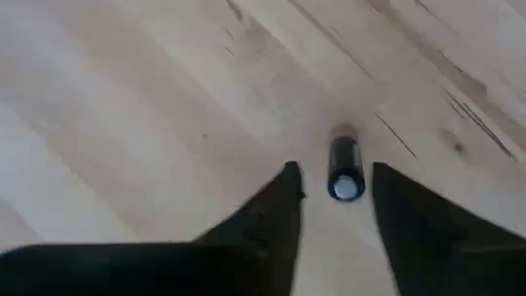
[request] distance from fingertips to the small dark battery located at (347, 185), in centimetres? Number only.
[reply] 1.7
